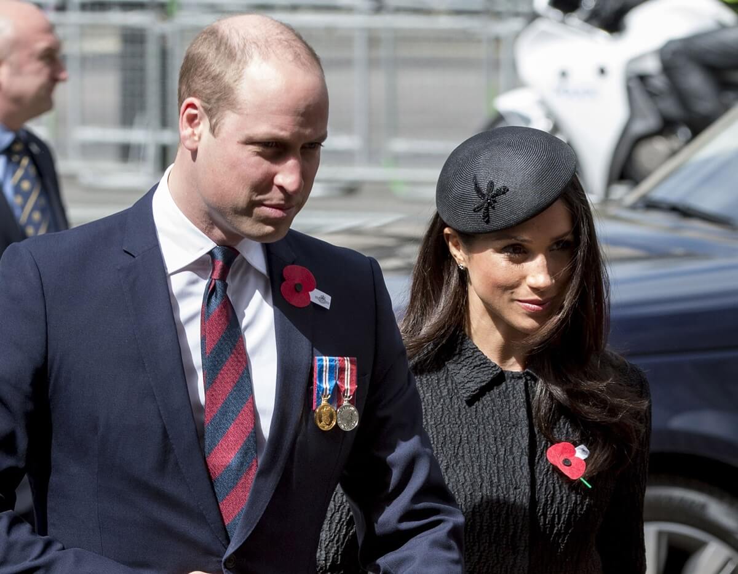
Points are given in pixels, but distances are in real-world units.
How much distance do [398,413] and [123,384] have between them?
733 mm

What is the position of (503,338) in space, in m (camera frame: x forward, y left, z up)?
(5.95, -0.32, -0.12)

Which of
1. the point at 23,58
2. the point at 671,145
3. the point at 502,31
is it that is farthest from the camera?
the point at 502,31

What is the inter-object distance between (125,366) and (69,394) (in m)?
0.10

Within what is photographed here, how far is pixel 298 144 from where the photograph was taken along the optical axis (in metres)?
4.10

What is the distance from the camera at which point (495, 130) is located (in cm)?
594

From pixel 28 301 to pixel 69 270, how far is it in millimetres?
112

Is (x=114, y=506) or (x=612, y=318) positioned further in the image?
(x=612, y=318)

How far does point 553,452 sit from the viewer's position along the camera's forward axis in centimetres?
572

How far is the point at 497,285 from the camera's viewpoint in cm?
570

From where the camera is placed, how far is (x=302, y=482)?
14.3 ft

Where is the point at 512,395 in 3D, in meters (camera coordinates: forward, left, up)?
(5.84, -0.33, -0.25)

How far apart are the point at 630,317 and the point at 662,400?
263 mm

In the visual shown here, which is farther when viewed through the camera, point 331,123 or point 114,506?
point 331,123

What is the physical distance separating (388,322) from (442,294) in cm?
132

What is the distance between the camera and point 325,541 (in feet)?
18.2

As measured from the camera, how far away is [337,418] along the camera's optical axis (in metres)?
4.44

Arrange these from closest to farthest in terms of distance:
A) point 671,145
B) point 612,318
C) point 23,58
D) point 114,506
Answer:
point 114,506 → point 612,318 → point 23,58 → point 671,145

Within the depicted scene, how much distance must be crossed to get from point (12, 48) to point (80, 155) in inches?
504

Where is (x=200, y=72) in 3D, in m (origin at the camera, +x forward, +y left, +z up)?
(4.20, 0.28, 0.36)

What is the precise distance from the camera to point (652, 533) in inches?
296

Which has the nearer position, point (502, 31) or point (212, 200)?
point (212, 200)

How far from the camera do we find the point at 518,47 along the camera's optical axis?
1941cm
